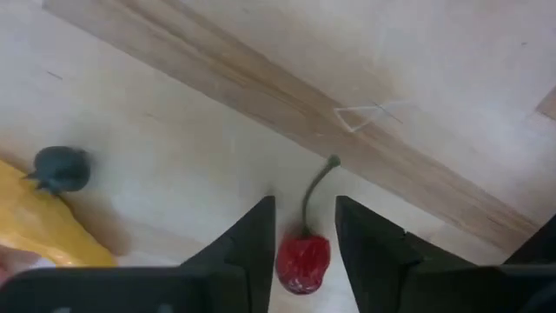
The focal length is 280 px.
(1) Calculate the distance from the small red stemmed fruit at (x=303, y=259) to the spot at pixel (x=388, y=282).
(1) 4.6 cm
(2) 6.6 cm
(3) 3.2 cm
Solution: (1) 4.6 cm
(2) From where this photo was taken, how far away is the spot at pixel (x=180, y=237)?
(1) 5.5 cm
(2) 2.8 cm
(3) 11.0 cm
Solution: (3) 11.0 cm
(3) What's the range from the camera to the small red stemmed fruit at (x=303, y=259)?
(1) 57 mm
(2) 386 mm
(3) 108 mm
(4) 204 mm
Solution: (3) 108 mm
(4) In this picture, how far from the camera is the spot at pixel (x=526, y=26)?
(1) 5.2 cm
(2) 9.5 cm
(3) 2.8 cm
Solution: (2) 9.5 cm
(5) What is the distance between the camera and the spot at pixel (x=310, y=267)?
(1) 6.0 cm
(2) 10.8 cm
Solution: (2) 10.8 cm
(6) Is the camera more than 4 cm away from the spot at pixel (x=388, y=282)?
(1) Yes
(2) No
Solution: (1) Yes
